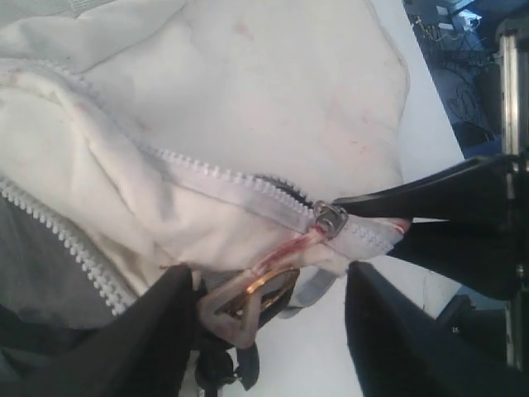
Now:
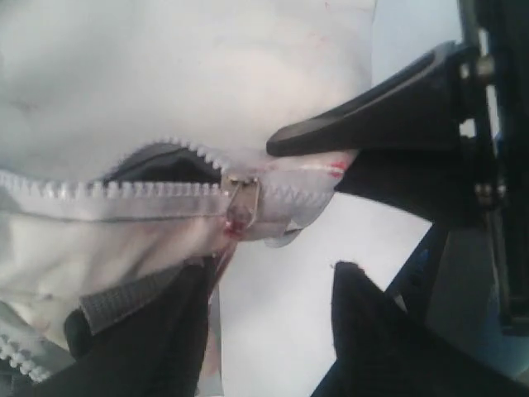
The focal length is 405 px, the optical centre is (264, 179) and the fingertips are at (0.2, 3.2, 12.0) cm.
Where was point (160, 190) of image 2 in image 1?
[283, 197]
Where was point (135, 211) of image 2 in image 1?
[263, 208]
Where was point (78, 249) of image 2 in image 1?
[225, 225]
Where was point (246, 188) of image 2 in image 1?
[334, 215]
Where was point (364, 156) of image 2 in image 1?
[415, 229]
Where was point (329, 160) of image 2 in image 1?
[393, 220]
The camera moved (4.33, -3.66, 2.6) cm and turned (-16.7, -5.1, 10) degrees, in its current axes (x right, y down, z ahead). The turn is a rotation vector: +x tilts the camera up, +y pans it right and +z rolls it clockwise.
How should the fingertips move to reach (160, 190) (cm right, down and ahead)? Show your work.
In image 1: (283, 197)
Lens distortion: small
Without the rotation = (283, 197) rotated by (16.7, 5.1, -10) degrees = (313, 70)
Disparity in x = 313 - 160 = 153 px
Pixels from centre = 313 - 264 = 49 px
Depth = (focal length × move right - pixels from centre × move ahead) / disparity = (405 × 4.33 - 49 × 2.6) / 153 = (1753.65 - 127.4) / 153 = 1626.25 / 153 = 10.6 cm
Right of the camera = (x - centre x) × depth / focal length = (160 - 264) × 10.6 / 405 = -2.7 cm
Down from the camera = (y - centre y) × depth / focal length = (190 - 179) × 10.6 / 405 = 0.3 cm
From the fingertips = (right, down, depth) - fingertips = (-2.7, 0.3, 10.6) - (0.2, 3.2, 12.0) = (-2.9, -2.9, -1.4) cm
Between the fingers? no
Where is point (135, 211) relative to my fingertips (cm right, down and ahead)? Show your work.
In image 1: (263, 208)
Lens distortion: small
Without the rotation = (263, 208) rotated by (16.7, 5.1, -10) degrees = (294, 85)
Disparity in x = 294 - 135 = 159 px
Pixels from centre = 294 - 264 = 30 px
Depth = (focal length × move right - pixels from centre × move ahead) / disparity = (405 × 4.33 - 30 × 2.6) / 159 = (1753.65 - 78) / 159 = 1675.65 / 159 = 10.5 cm
Right of the camera = (x - centre x) × depth / focal length = (135 - 264) × 10.5 / 405 = -3.3 cm
Down from the camera = (y - centre y) × depth / focal length = (211 - 179) × 10.5 / 405 = 0.8 cm
From the fingertips = (right, down, depth) - fingertips = (-3.3, 0.8, 10.5) - (0.2, 3.2, 12.0) = (-3.5, -2.4, -1.5) cm
Between the fingers? no
